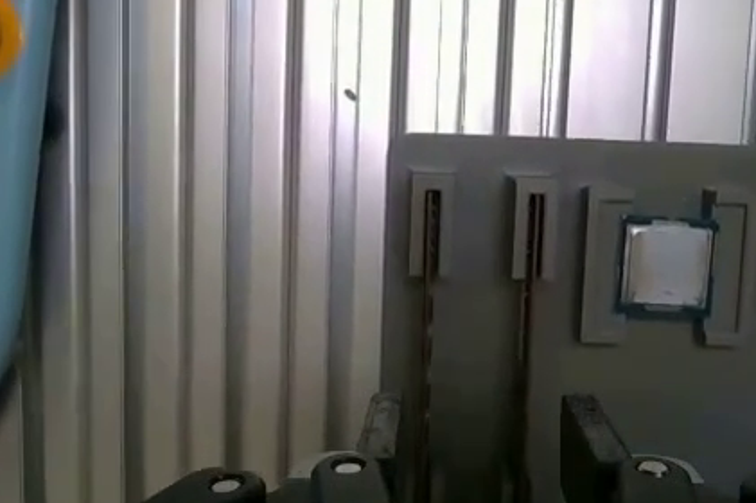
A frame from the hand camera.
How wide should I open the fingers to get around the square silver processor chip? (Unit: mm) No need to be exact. 33 millimeters.
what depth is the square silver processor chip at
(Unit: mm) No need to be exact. 259 millimeters.
